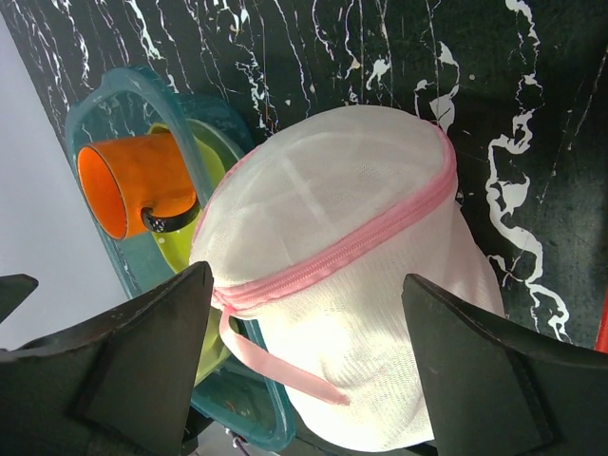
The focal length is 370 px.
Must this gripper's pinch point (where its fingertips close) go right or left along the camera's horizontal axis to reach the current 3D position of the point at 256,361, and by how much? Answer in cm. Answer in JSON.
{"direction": "left", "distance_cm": 2.1}

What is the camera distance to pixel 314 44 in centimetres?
25.4

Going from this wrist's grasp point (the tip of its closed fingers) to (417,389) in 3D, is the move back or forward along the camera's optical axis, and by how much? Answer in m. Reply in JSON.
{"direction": "forward", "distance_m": 0.026}

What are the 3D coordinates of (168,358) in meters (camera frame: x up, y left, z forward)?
(-0.036, 0.040, 0.106)

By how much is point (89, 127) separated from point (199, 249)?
0.266 meters

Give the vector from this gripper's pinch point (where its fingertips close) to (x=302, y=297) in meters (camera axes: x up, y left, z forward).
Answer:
(-0.007, 0.000, 0.001)

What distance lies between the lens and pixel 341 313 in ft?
0.500

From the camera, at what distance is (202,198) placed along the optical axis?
0.259 metres

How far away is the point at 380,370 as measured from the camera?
0.166 m

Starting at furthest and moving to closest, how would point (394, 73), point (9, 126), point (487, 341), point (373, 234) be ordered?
point (9, 126)
point (394, 73)
point (373, 234)
point (487, 341)

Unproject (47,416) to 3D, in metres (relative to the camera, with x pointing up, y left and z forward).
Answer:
(-0.030, 0.042, 0.059)

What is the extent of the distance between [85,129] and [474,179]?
36.0cm

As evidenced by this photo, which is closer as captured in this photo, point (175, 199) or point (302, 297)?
point (302, 297)

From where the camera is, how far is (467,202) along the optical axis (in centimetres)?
22.8

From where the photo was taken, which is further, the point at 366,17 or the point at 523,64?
the point at 366,17

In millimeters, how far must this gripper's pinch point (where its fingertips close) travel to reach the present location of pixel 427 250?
56

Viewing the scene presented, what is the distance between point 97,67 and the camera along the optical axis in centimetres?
46.4

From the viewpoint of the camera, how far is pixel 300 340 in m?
0.163

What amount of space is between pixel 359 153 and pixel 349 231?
0.044 metres

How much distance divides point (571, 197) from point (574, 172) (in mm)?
13

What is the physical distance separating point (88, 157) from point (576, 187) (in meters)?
0.363

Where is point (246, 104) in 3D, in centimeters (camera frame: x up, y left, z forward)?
(11.0, 5.2, 31.8)

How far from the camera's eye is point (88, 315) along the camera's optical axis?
0.746 meters

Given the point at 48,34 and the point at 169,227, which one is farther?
the point at 48,34

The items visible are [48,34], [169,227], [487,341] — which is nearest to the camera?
[487,341]

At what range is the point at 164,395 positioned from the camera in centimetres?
10.3

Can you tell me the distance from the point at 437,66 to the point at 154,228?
23.8cm
